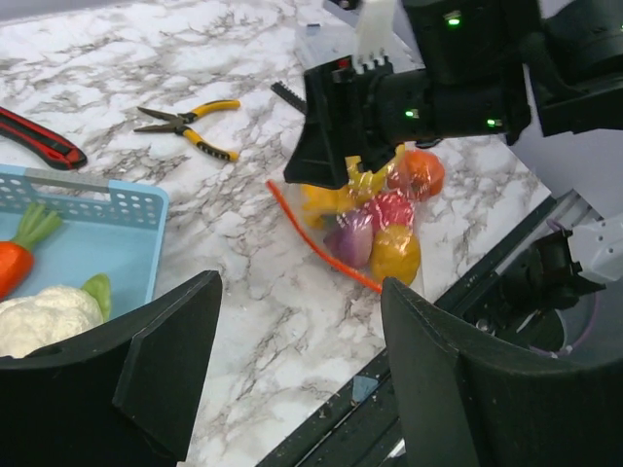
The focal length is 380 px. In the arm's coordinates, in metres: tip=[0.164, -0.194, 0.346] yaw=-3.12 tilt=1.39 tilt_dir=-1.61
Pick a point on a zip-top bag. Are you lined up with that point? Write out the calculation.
Zip-top bag: at (336, 219)
Where the gripper would land if lowered vertically: (227, 391)
Offset right in the image ≈ 0.115 m
Offset up in the image ≈ 0.209 m
Image right, in the arm's axes = (cos(yaw), sin(yaw)) = (cos(-3.12), sin(-3.12)) = (-1.000, -0.022)
Image up, in the arm's axes = (-sin(yaw), cos(yaw)) = (0.022, -1.000)
Move = offset right × image right + offset up × image up = 0.115 × (-1.000, -0.022) + 0.209 × (0.022, -1.000) = (-0.110, -0.212) m
New position = tip + move = (0.164, -0.194) + (-0.110, -0.212) = (0.054, -0.406) m
Length of the move = √((-0.110)² + (-0.212)²) = 0.239 m
Lined up (within 0.02 m)? 0.239 ≥ 0.02, so no
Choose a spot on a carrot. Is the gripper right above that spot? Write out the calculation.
Carrot: at (15, 262)
Where the gripper would land if lowered vertically: (227, 391)
Offset right in the image ≈ -0.234 m
Offset up in the image ≈ 0.113 m
Image right, in the arm's axes = (cos(yaw), sin(yaw)) = (cos(-3.12), sin(-3.12)) = (-1.000, -0.022)
Image up, in the arm's axes = (-sin(yaw), cos(yaw)) = (0.022, -1.000)
Move = offset right × image right + offset up × image up = -0.234 × (-1.000, -0.022) + 0.113 × (0.022, -1.000) = (0.236, -0.108) m
New position = tip + move = (0.164, -0.194) + (0.236, -0.108) = (0.400, -0.302) m
Length of the move = √(0.236² + (-0.108)²) = 0.260 m
Lined up (within 0.02 m)? 0.260 ≥ 0.02, so no
